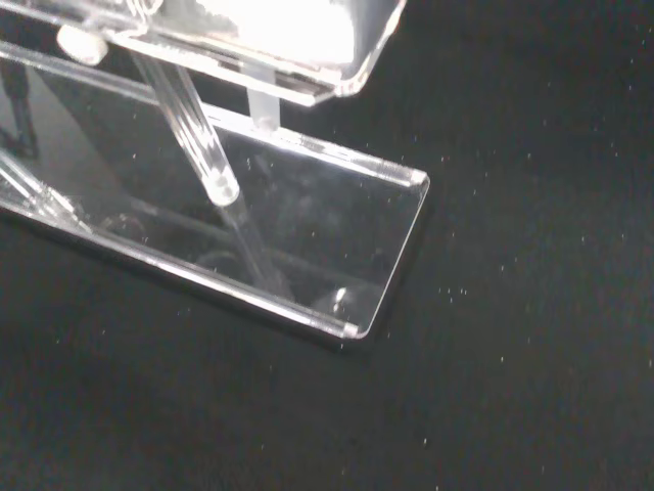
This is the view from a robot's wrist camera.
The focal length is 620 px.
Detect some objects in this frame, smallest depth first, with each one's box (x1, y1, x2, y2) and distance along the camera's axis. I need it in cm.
- white plastic tube tip: [56, 26, 108, 66]; 18.9 cm
- translucent plastic tube: [133, 54, 239, 207]; 25.2 cm
- clear acrylic rack: [0, 0, 429, 340]; 31.8 cm

